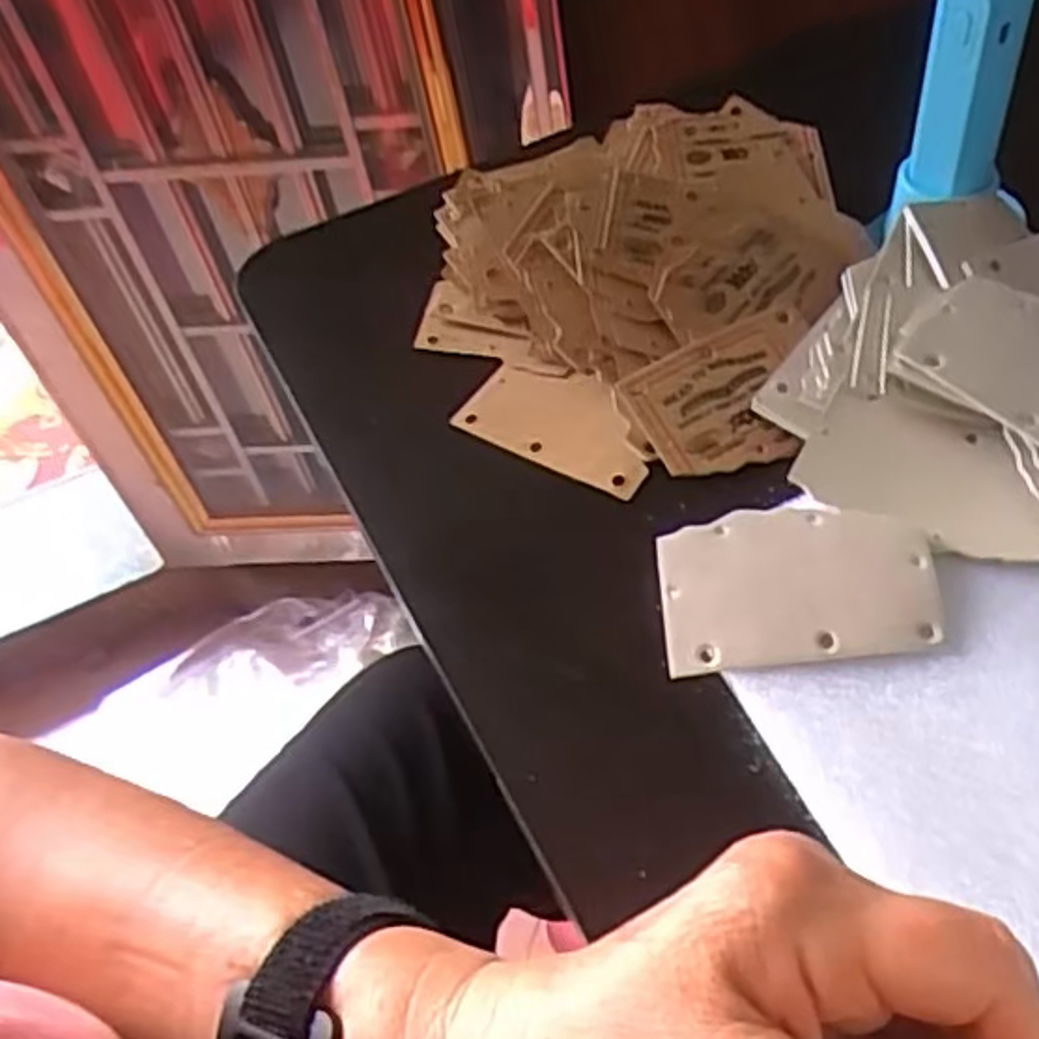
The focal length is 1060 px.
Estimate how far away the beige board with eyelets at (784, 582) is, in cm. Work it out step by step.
Endpoints: (660, 604), (936, 575)
Physical size ~ 8.8 cm
Size in the image = sqrt((936 - 660)**2 + (604 - 575)**2) = 278 px
Distance = focal length * physical size / size in the image = 1060 * 8.8 / 278 = 33.6 cm
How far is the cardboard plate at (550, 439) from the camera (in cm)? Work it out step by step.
Endpoints: (467, 401), (647, 477)
Physical size ~ 7.4 cm
Size in the image = sqrt((647 - 467)**2 + (477 - 401)**2) = 195 px
Distance = focal length * physical size / size in the image = 1060 * 7.4 / 195 = 40.2 cm
